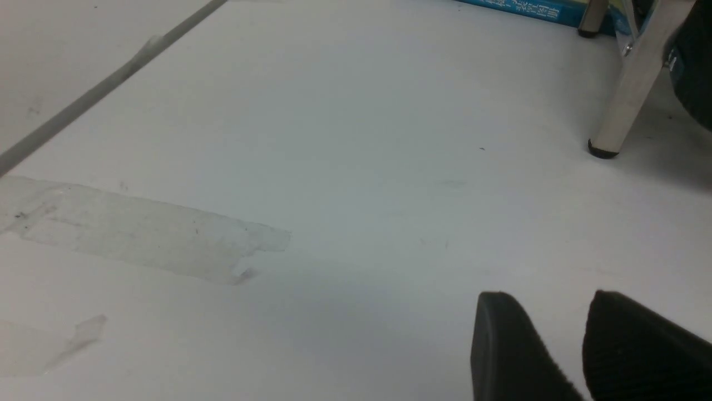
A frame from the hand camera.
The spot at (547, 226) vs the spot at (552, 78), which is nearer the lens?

The spot at (547, 226)

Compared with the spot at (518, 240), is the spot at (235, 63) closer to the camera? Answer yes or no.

No

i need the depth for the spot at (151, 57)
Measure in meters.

0.433 m

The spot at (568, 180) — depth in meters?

0.351 m

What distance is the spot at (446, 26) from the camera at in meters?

0.521 m

